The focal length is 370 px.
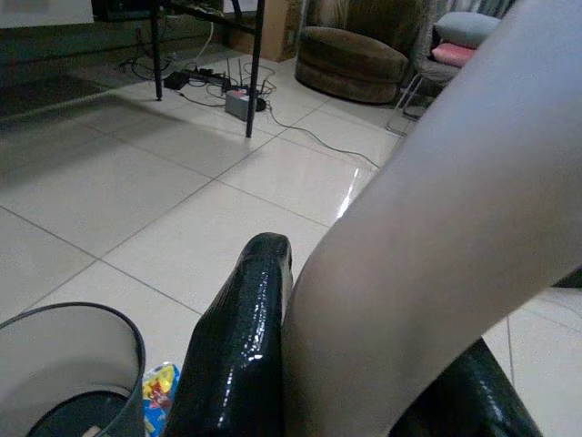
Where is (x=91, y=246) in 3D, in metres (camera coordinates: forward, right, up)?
(0.953, -0.518, -0.078)

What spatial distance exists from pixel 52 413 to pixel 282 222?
0.71 meters

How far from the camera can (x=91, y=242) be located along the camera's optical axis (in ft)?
3.15

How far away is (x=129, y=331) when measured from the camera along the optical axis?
566 mm

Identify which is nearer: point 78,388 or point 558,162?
point 558,162

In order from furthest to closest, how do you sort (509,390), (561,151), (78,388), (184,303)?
1. (184,303)
2. (78,388)
3. (509,390)
4. (561,151)

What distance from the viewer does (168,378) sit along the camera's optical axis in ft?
2.34

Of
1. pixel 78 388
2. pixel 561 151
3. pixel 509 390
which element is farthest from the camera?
pixel 78 388

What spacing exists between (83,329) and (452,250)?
64.8 cm

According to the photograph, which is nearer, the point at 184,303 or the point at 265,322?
the point at 265,322

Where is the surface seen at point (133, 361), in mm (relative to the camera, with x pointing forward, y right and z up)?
(589, -253, -232)

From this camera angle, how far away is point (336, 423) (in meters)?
0.06

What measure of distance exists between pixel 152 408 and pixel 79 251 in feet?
1.54

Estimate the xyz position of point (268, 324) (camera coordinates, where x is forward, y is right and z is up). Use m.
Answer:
(0.058, -0.004, -0.017)

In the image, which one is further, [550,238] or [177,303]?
[177,303]

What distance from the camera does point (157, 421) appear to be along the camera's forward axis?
0.64 m

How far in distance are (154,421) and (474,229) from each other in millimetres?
736

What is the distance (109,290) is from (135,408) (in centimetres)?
40.7

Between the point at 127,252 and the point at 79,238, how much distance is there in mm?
138

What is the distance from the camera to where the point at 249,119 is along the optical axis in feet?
4.94

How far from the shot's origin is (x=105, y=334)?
58.7cm

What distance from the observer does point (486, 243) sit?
0.06m

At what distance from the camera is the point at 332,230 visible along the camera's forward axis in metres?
0.07
